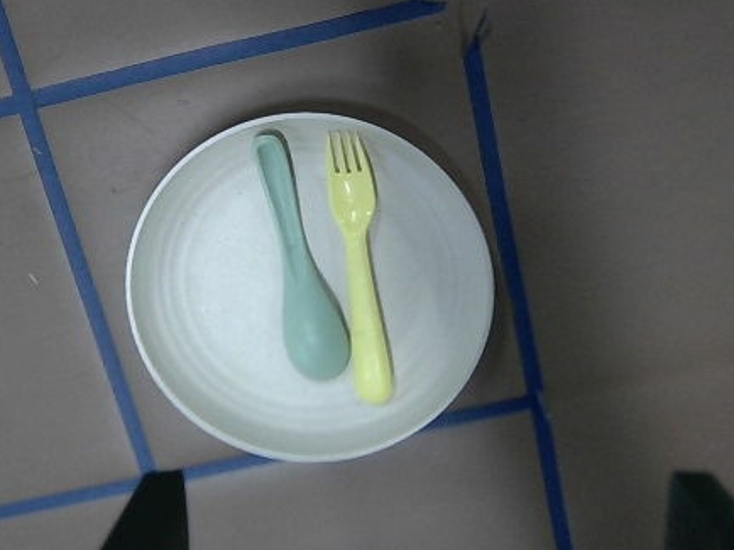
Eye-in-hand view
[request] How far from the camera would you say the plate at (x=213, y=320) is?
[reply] 470 mm
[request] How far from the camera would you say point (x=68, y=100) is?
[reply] 424 mm
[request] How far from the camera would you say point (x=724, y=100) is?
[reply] 434 mm
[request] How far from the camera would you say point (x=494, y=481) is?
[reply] 509 mm
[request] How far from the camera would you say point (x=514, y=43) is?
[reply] 421 mm
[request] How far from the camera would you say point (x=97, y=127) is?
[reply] 430 mm
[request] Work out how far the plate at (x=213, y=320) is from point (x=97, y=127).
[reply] 129 mm
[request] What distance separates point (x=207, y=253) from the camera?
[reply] 455 mm
